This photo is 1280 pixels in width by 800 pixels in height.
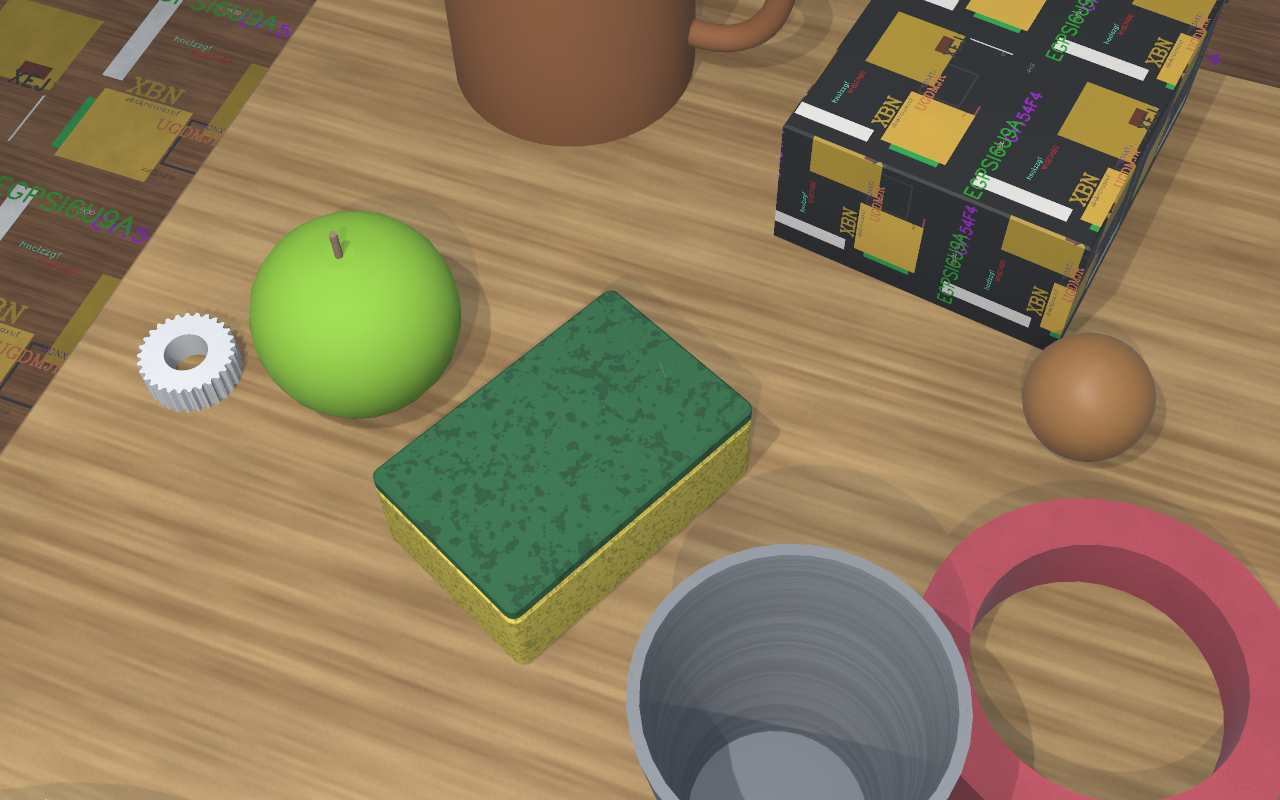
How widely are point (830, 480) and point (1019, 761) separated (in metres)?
0.11

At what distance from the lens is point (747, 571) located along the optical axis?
0.38 meters

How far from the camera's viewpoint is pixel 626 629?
0.47 meters

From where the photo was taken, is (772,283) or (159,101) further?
(159,101)

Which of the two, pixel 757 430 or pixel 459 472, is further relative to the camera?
pixel 757 430

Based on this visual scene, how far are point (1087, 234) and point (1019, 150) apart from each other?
0.04 m

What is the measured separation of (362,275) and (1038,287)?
21.0 centimetres

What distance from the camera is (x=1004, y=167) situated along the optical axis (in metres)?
0.49

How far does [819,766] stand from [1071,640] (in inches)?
3.40

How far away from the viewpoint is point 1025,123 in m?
0.50

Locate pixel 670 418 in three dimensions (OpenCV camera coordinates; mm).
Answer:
(9, 5, 462)

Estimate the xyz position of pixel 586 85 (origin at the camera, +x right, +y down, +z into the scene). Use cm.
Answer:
(-1.9, -10.9, 54.5)

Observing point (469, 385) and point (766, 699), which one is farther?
point (469, 385)

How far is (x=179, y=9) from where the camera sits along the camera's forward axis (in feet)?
5.25

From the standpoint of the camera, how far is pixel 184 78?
1.55 metres

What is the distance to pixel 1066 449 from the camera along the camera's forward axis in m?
0.48

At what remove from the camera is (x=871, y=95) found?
50.5 cm
